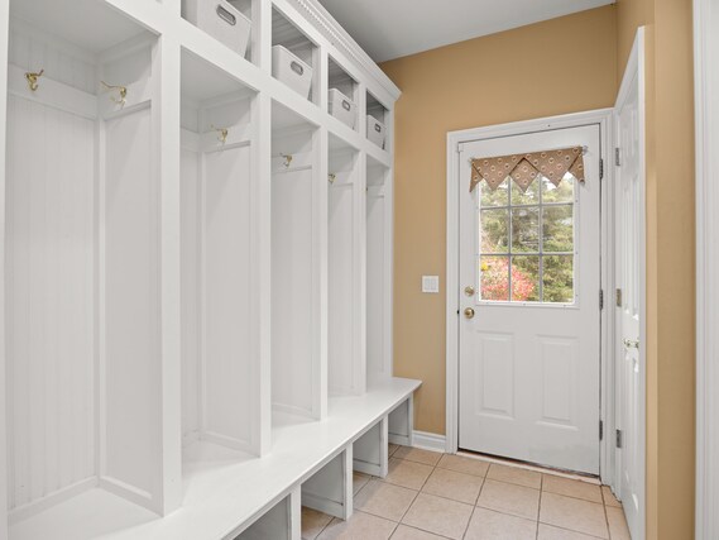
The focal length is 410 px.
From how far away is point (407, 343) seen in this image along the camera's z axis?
2.93 metres

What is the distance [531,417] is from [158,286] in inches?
89.6

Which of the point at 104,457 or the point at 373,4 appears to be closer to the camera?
the point at 104,457

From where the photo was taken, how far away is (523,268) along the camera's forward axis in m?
2.56

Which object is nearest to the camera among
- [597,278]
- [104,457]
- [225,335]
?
[104,457]

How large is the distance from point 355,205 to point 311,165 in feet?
1.44

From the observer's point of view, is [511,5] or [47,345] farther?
[511,5]

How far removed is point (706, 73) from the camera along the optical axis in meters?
1.28

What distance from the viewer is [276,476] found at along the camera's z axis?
61.2 inches

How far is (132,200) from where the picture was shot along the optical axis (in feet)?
4.64

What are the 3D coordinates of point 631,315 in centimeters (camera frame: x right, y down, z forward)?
(129, 22, 191)

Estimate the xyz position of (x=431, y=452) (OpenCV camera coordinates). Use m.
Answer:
(0.49, 1.23, 2.77)

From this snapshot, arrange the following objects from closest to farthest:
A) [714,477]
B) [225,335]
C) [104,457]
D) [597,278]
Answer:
1. [714,477]
2. [104,457]
3. [225,335]
4. [597,278]

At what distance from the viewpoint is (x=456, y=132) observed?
9.00 feet

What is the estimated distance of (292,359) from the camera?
2.19 metres

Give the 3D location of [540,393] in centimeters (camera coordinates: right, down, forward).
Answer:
(112, 77, 252)

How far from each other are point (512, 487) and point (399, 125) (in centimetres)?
243

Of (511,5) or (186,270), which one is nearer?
(186,270)

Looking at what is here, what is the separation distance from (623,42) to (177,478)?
2.79 metres

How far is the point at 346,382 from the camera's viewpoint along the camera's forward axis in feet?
8.29

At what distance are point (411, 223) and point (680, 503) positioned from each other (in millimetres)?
2043

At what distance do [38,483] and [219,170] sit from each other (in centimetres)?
131

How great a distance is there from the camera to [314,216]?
2.09 metres
